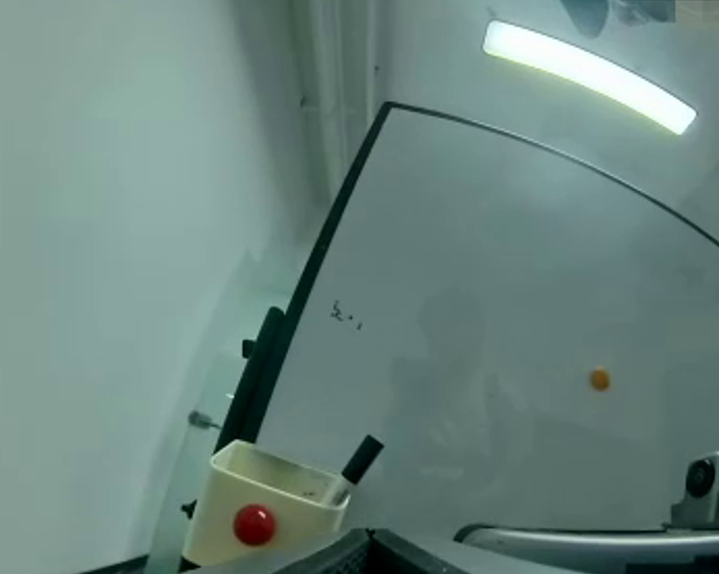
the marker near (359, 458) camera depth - 22.3 cm
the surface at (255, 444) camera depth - 31.7 cm
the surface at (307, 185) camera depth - 301.8 cm
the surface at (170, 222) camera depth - 151.8 cm
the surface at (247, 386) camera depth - 34.4 cm
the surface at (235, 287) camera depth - 217.6 cm
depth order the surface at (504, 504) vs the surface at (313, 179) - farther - The surface at (313, 179)
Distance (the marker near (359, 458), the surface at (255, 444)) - 15.9 cm
